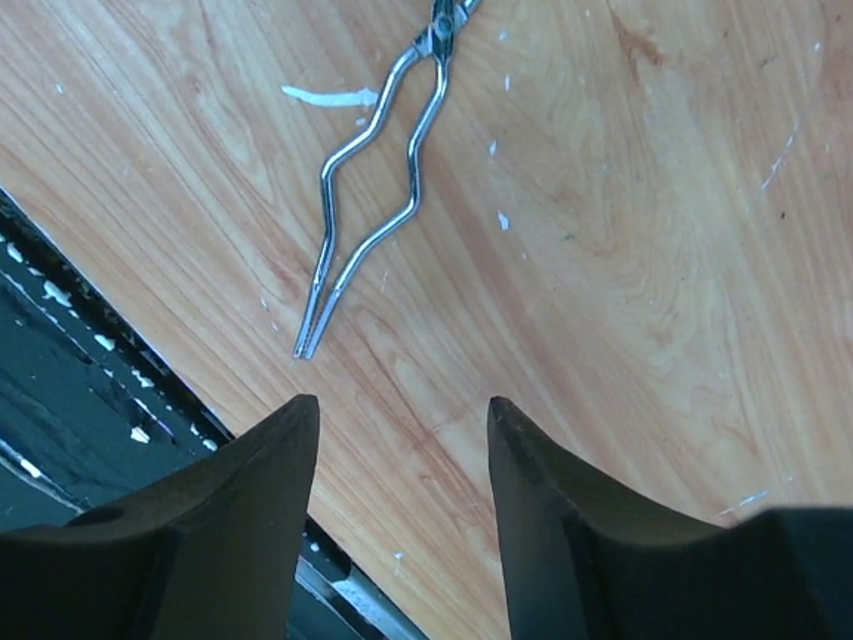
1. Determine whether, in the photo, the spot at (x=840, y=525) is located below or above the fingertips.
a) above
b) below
b
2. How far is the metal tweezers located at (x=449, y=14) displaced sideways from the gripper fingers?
Right by 1.4cm
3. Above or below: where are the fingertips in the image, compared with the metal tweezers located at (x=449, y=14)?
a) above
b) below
b
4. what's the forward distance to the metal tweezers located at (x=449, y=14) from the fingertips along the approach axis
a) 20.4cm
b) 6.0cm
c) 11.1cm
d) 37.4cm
c
